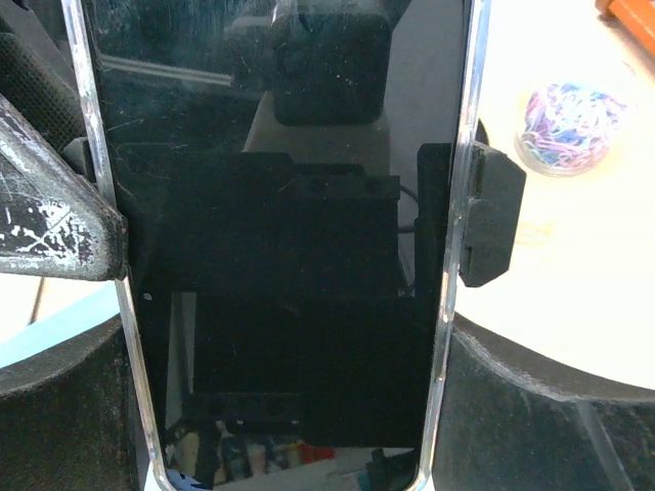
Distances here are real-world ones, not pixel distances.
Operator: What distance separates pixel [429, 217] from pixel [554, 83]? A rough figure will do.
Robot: 25 centimeters
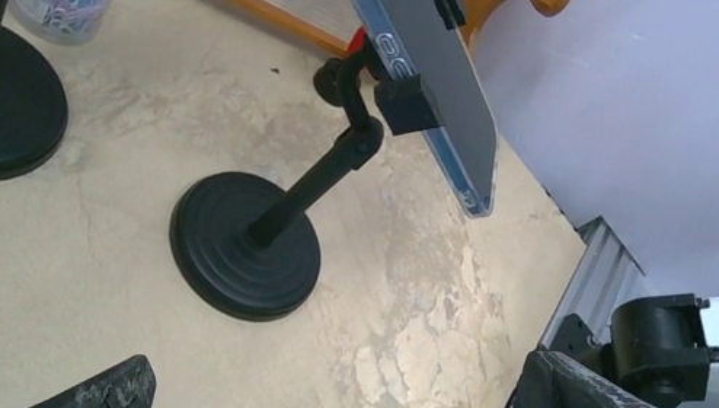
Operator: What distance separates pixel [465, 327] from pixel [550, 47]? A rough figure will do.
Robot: 37 centimeters
